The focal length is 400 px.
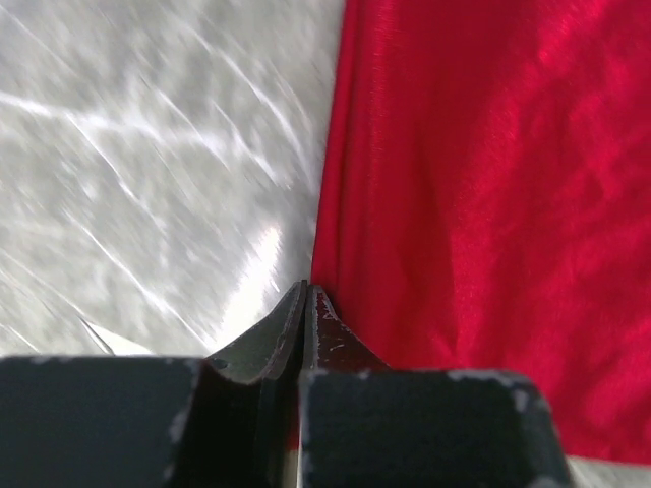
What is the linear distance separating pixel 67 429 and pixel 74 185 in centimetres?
14.4

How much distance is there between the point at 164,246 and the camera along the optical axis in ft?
0.500

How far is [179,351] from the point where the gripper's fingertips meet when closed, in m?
0.062

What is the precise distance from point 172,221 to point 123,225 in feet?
0.064

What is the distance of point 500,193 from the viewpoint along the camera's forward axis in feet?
0.455

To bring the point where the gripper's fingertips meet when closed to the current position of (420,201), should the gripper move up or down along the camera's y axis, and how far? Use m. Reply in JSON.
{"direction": "up", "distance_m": 0.033}

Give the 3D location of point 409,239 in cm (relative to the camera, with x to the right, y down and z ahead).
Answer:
(3.1, -0.3, 14.3)

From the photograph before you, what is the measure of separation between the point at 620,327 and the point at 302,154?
0.134 metres

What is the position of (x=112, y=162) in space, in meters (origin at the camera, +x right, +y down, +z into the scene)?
(-0.078, -0.031, 0.145)

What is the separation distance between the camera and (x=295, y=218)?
14.6cm

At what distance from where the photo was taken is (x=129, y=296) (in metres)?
0.159

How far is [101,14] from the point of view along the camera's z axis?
132 millimetres

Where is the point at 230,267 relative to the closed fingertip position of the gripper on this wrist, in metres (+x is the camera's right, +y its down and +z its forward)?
(-0.030, -0.009, 0.004)

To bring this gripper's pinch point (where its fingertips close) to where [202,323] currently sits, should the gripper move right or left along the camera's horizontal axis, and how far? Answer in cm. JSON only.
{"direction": "left", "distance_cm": 4.3}

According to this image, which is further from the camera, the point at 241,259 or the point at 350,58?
the point at 241,259

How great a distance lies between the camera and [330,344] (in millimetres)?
89

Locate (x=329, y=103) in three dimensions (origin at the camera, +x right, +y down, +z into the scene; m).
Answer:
(0.002, -0.049, 0.135)

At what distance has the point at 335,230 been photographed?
145 mm

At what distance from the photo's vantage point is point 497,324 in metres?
0.149

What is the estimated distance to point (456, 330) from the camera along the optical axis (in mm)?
149

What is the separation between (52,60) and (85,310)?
94 mm

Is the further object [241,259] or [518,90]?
[241,259]

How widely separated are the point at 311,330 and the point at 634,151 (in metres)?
0.124

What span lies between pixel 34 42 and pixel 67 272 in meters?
0.084
